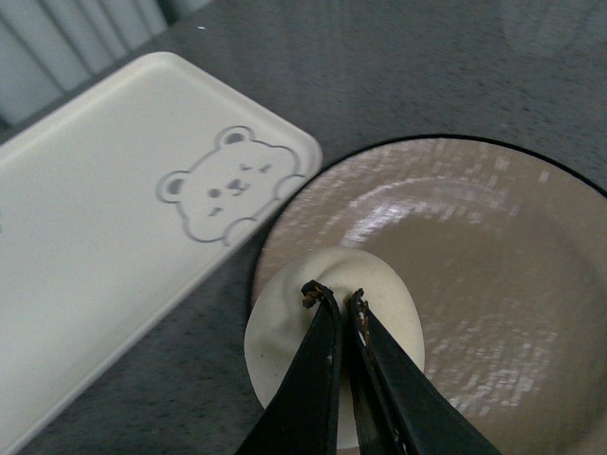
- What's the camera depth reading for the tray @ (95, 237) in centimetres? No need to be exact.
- 31 cm
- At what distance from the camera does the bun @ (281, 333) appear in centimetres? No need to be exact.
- 10 cm
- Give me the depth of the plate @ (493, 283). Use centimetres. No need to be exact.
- 23 cm
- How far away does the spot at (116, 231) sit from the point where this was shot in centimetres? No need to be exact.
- 31 cm
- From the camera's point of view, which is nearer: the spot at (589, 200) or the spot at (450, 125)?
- the spot at (589, 200)
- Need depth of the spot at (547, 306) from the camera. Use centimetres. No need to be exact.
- 22 cm
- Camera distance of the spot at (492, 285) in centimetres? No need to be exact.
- 23 cm
